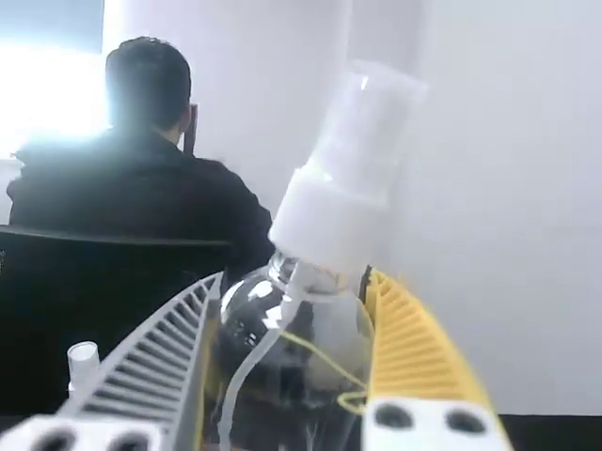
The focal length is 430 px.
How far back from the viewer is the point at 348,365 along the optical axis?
0.104m

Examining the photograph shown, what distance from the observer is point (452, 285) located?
1205mm

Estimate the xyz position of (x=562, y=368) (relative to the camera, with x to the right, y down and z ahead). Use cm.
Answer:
(62.2, 34.1, 97.6)

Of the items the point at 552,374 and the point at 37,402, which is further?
the point at 552,374

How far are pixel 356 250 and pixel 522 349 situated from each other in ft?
3.750

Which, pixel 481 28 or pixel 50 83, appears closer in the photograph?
pixel 481 28

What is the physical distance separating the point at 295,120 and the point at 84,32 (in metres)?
0.949

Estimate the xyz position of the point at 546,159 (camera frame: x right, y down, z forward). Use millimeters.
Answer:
(606, -143, 1019)

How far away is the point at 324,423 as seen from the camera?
105 mm

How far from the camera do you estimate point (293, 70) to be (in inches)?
64.26

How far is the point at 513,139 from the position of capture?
42.61 inches

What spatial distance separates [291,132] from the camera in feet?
5.394

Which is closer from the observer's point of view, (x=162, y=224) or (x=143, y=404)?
(x=143, y=404)

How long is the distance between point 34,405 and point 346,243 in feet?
2.321

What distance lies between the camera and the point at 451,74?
1.227 metres

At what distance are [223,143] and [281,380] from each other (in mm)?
1638

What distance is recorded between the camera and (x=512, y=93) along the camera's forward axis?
108.7cm
